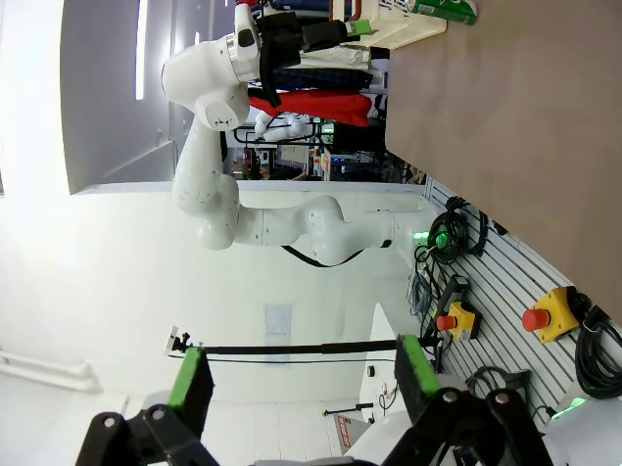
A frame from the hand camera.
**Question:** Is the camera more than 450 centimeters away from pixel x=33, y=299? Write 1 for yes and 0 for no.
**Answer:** 0

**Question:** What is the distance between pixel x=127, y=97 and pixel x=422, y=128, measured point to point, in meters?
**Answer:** 2.669

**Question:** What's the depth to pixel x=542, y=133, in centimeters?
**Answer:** 41.1

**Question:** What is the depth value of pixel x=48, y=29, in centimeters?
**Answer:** 142.2

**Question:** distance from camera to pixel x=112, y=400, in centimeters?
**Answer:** 232.1

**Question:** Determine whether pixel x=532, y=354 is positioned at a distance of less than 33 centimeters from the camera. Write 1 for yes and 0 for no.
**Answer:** 0

